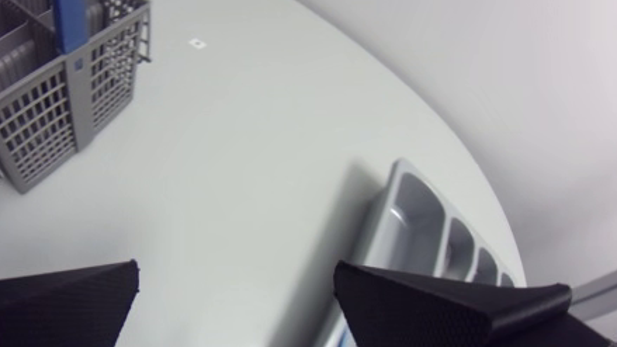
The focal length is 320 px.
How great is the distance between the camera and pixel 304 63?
43.4 centimetres

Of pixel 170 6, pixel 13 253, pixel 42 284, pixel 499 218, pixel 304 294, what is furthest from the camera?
pixel 499 218

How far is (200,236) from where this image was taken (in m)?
0.247

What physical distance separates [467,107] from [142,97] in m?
0.554

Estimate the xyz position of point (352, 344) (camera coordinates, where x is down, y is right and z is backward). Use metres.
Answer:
(0.158, 0.048, -0.269)

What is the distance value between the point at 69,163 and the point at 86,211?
0.048 meters

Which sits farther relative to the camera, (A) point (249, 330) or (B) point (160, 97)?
(B) point (160, 97)

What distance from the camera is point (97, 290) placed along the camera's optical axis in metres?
0.064

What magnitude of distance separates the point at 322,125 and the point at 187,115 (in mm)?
163

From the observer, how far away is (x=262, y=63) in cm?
39.1

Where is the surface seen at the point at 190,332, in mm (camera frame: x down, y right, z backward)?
(120, -84, -207)

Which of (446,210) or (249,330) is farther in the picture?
(446,210)

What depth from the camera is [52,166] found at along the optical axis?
0.640 ft

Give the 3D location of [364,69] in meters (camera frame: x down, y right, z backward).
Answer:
(-0.172, 0.099, -0.511)

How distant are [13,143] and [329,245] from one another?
11.15 inches

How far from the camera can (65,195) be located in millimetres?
200

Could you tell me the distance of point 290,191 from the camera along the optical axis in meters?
0.315

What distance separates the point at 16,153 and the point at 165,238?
0.440ft

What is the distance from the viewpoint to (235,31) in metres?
0.400

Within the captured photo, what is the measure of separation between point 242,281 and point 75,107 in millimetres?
188

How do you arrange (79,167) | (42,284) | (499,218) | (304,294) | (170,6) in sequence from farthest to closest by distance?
(499,218)
(170,6)
(304,294)
(79,167)
(42,284)

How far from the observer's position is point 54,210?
0.190m

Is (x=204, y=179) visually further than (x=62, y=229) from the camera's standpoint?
Yes
